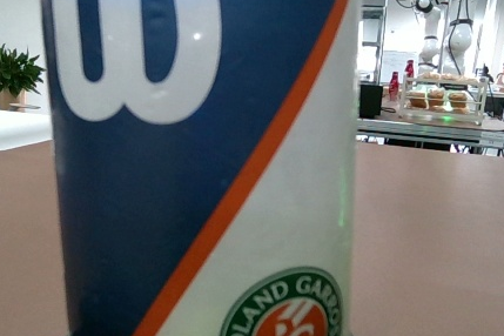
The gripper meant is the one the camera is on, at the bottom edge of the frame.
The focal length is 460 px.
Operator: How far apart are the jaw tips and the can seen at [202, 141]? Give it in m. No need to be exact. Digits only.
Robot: 0.11
